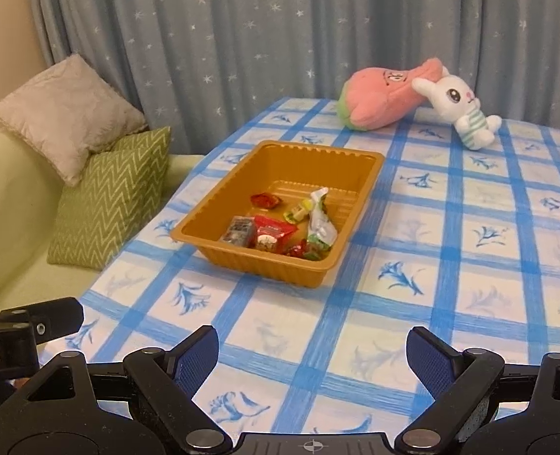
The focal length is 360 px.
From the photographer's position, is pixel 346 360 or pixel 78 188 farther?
pixel 78 188

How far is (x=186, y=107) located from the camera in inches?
50.77

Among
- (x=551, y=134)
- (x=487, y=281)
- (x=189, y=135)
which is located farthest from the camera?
(x=189, y=135)

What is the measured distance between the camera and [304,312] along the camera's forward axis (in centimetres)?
41.1

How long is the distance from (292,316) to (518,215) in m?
0.386

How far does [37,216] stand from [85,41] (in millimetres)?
689

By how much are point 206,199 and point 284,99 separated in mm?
608

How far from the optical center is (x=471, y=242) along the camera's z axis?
0.462 m

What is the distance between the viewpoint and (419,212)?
0.530m

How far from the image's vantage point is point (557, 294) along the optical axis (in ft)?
1.192

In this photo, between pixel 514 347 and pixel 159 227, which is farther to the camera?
pixel 159 227

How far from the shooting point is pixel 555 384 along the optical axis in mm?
66

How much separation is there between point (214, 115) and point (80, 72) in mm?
576

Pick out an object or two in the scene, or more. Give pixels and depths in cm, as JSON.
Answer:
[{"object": "blue-grey starry curtain", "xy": [314, 1], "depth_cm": 84.9}, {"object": "white bunny plush", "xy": [460, 107], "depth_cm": 61.9}]

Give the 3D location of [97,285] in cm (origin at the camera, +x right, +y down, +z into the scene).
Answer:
(-26.8, 8.1, 48.8)

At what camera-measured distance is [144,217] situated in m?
1.106

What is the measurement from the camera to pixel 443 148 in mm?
680

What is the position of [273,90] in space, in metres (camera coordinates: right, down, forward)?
(-0.024, -0.414, 1.064)
